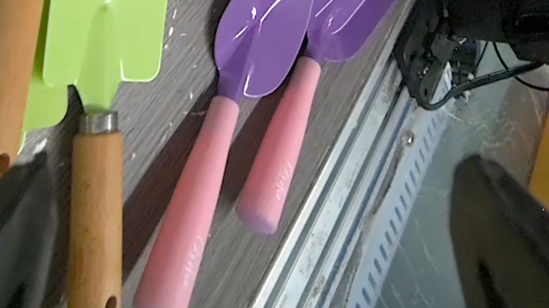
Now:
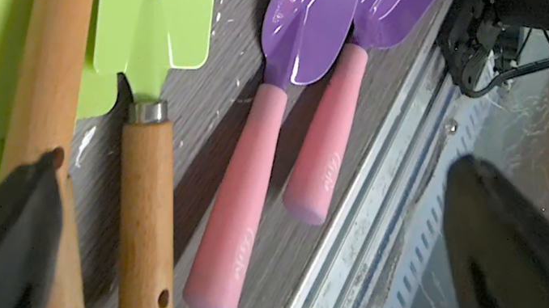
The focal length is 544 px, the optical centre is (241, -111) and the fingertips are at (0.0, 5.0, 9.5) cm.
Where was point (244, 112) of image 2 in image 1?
[197, 123]
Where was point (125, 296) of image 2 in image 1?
[73, 303]
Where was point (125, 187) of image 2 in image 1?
[75, 196]
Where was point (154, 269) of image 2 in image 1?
[102, 276]
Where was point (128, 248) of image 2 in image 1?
[76, 256]
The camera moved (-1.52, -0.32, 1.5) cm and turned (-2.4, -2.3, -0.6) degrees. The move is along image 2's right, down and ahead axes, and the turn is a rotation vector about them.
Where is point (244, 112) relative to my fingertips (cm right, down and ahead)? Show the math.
In image 1: (197, 123)
Lens distortion: small
With the camera's turn undone = (197, 123) rotated by (2.4, 2.3, 0.6) degrees = (217, 96)
Shift in x = 217 − 244 = -27 px
Pixels from centre = 217 − 241 = -24 px
Depth = (focal length × move right − pixels from centre × move ahead) ÷ shift = (544 × (-1.52) − (-24) × 1.5) ÷ (-27) = (-826.88 − (-36)) ÷ (-27) = -790.88 ÷ (-27) = 29.3 cm
Right of the camera ≈ 0.2 cm
Down from the camera ≈ 11.3 cm
From the fingertips = (right, down, depth) − fingertips = (0.2, 11.3, 29.3) − (0.0, 5.0, 9.5) = (0.2, 6.3, 19.8) cm
Would the fingertips close on that exact spot? no
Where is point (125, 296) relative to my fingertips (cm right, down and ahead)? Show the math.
In image 1: (73, 303)
Lens distortion: small
With the camera's turn undone = (73, 303) rotated by (2.4, 2.3, 0.6) degrees = (97, 262)
Shift in y = 262 − 296 = -34 px
Pixels from centre = 262 − (-111) = 373 px
Depth = (focal length × move down − pixels from centre × move ahead) ÷ shift = (544 × (-0.32) − 373 × 1.5) ÷ (-34) = (-174.08 − 559.5) ÷ (-34) = -733.58 ÷ (-34) = 21.6 cm
Right of the camera ≈ -4.6 cm
Down from the camera ≈ 15.2 cm
From the fingertips = (right, down, depth) − fingertips = (-4.6, 15.2, 21.6) − (0.0, 5.0, 9.5) = (-4.6, 10.2, 12.1) cm
Would the fingertips close on that exact spot? no
